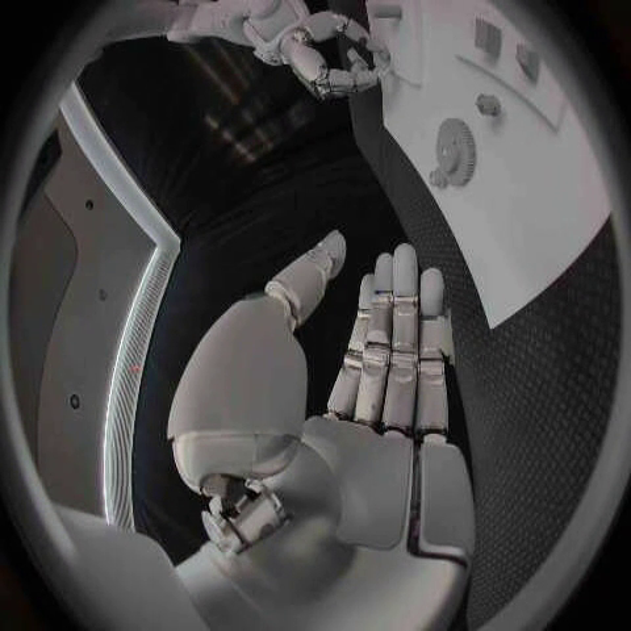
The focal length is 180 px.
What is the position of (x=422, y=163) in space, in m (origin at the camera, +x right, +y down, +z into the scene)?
(0.160, -0.187, 0.212)

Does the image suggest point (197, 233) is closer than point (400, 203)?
No

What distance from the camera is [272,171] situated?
3.959 feet

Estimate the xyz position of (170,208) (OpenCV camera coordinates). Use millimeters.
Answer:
(-1527, -877, 1337)

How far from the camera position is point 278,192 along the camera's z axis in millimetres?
1167

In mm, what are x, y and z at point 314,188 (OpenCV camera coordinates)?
(-26, -653, 1049)

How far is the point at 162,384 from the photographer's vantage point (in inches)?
43.26

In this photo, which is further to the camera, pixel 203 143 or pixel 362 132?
pixel 203 143

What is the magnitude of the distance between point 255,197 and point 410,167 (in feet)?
4.300

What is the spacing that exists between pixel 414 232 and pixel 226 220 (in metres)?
1.487

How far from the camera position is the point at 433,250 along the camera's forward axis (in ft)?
0.860

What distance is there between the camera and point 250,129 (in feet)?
3.210

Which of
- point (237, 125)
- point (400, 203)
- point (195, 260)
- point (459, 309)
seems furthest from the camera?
point (195, 260)

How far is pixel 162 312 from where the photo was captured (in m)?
1.356

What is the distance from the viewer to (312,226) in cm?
96.5

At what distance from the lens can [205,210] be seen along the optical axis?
1.460 m

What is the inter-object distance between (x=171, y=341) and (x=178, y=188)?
112.3cm

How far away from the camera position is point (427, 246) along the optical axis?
0.916 ft

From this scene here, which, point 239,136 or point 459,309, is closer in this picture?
point 459,309

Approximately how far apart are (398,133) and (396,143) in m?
0.029

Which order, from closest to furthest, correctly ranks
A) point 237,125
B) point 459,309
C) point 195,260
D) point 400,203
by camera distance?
point 459,309 < point 400,203 < point 237,125 < point 195,260

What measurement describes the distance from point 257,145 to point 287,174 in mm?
319

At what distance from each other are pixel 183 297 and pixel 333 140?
1572 millimetres
